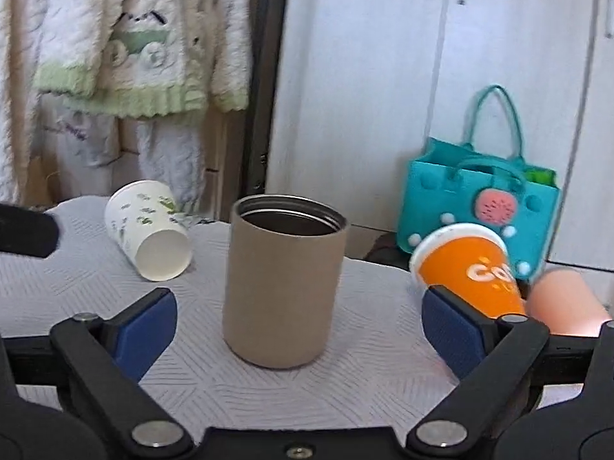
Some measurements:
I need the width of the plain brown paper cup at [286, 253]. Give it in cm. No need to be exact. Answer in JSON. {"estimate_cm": 7}
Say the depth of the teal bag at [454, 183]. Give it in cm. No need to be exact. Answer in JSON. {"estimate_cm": 85}
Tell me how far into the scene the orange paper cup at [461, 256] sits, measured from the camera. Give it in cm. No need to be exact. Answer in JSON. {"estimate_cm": 37}
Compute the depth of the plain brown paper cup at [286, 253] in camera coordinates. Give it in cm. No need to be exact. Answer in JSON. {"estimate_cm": 28}
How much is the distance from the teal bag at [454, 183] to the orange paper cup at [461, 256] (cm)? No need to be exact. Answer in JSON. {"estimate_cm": 51}
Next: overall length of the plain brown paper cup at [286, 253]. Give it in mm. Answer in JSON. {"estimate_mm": 116}
